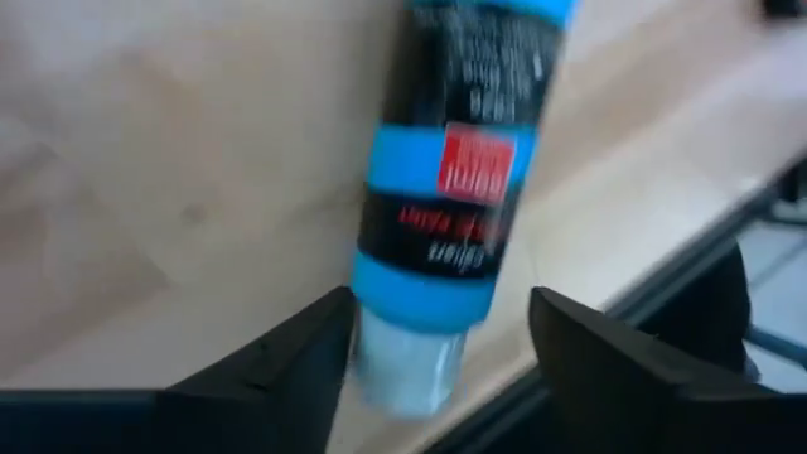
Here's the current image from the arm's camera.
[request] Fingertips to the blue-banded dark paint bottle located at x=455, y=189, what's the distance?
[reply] Approximately 41 mm.
